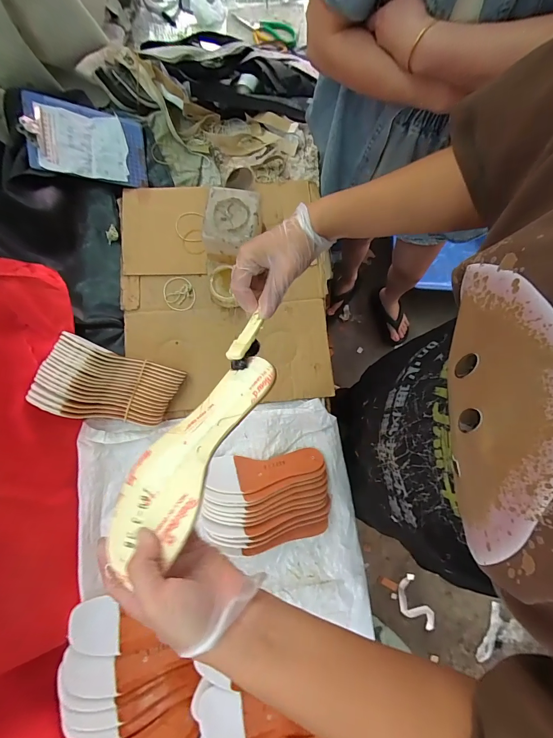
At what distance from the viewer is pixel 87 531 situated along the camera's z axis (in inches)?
23.44

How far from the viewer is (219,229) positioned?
65.7cm

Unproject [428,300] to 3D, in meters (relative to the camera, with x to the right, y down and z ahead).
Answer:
(0.611, -0.274, 1.371)

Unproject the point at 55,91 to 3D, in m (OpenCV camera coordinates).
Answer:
(-0.487, -0.611, 0.751)

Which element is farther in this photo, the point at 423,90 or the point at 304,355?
the point at 304,355

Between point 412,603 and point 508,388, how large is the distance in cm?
146.0

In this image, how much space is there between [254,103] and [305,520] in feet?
3.071

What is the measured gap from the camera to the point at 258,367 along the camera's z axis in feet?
1.186

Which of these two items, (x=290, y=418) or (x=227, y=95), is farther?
(x=227, y=95)

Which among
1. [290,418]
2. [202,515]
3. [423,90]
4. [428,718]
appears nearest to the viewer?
[428,718]

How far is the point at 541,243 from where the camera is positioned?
201 mm

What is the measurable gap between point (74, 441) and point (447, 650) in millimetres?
1505

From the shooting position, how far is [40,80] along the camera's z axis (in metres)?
0.723

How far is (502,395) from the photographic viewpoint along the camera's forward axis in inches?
8.23

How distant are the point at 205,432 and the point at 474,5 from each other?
1.874 ft

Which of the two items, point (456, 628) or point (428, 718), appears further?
point (456, 628)

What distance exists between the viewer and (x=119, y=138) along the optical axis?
0.736 meters

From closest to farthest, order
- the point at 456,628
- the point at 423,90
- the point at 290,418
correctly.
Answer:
the point at 423,90 → the point at 290,418 → the point at 456,628

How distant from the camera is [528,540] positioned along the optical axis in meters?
0.180

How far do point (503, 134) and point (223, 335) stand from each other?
555mm

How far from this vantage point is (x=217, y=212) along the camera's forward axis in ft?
2.161

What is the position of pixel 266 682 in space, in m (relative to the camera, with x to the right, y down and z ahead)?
(-0.007, 0.224, 0.244)

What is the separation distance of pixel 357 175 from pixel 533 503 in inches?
28.72
